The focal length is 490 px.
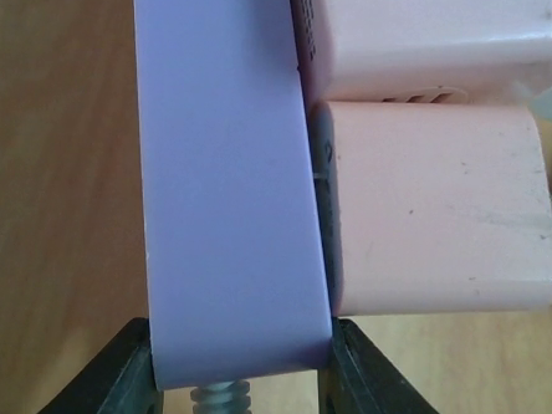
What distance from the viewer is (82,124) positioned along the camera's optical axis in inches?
4.99

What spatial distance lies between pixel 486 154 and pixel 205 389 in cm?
6.8

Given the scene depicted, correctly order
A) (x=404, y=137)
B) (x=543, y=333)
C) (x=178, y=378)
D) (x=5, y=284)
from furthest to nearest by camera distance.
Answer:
(x=543, y=333)
(x=5, y=284)
(x=404, y=137)
(x=178, y=378)

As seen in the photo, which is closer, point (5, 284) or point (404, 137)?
point (404, 137)

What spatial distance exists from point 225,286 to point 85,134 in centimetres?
7.1

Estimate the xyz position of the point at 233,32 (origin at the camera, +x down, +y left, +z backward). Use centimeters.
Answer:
(-3.3, 0.8, -8.9)

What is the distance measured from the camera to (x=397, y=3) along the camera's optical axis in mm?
85

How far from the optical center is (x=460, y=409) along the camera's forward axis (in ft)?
0.542

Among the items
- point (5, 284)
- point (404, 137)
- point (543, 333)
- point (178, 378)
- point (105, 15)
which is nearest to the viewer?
point (178, 378)

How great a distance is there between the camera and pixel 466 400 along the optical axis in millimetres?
167

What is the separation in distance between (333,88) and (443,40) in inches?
0.80

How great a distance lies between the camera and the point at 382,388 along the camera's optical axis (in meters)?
0.068

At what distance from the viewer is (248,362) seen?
0.082 meters

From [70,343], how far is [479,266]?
93 millimetres

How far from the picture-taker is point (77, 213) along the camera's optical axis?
122mm

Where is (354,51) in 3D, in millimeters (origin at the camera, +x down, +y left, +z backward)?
(-27, -14, -83)

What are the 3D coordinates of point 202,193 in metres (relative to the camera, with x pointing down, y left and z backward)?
(-0.002, 0.013, -0.083)

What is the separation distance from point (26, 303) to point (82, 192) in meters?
0.030

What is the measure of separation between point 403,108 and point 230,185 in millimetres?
37

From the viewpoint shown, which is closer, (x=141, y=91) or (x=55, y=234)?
(x=141, y=91)

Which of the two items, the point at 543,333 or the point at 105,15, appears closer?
the point at 105,15

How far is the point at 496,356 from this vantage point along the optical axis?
0.579 feet

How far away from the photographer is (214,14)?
0.089 m
